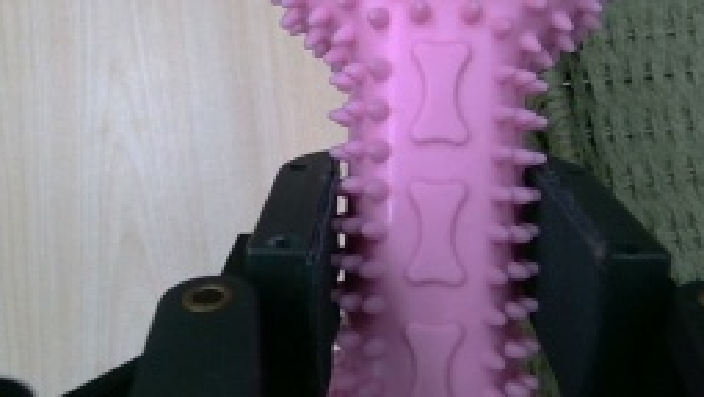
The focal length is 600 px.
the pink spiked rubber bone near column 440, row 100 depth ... 75 millimeters
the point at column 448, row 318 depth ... 74 millimeters
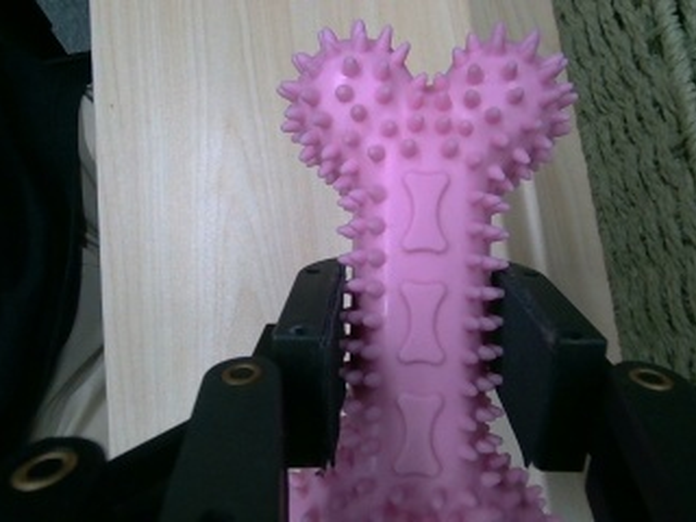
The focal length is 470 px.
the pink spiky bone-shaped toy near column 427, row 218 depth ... 75 millimeters
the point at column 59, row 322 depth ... 300 millimeters
